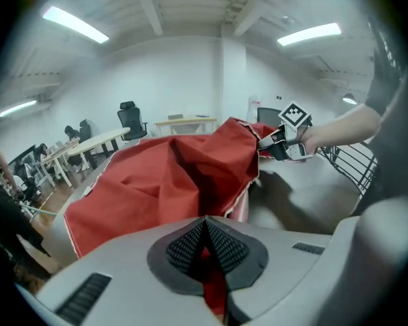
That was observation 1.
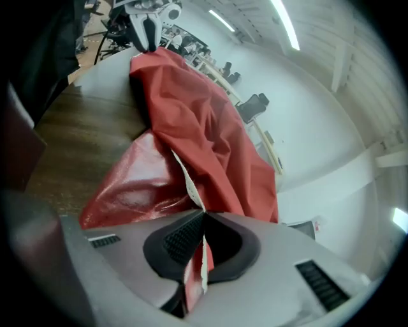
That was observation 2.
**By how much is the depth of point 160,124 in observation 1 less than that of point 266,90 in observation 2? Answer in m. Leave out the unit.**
0.54

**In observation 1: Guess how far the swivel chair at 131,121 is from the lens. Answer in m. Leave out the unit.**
1.94

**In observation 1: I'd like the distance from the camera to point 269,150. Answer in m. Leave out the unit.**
0.29

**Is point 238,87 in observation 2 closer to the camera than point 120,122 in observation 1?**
No.

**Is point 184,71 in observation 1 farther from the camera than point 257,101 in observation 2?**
No.

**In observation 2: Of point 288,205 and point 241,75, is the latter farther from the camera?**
Yes.

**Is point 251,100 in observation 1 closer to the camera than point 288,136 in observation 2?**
No.

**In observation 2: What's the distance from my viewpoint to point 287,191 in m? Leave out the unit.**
1.50

